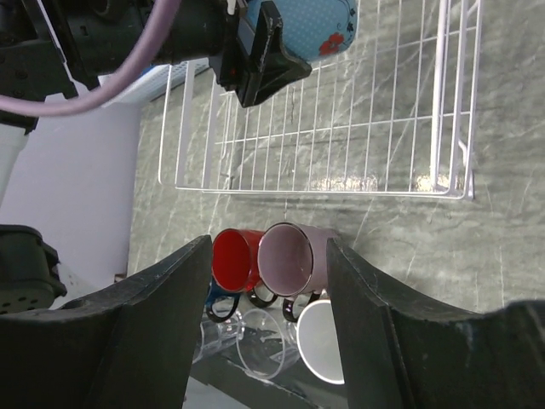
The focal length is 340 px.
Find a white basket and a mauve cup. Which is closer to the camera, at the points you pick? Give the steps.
White basket: pixel (394, 134), depth ≈ 41.7 cm
Mauve cup: pixel (292, 260), depth ≈ 46.5 cm
Comparison: 41.7 < 46.5
Answer: white basket
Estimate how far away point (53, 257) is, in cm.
40.8
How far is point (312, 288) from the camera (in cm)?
39.5
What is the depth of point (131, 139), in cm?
89.5
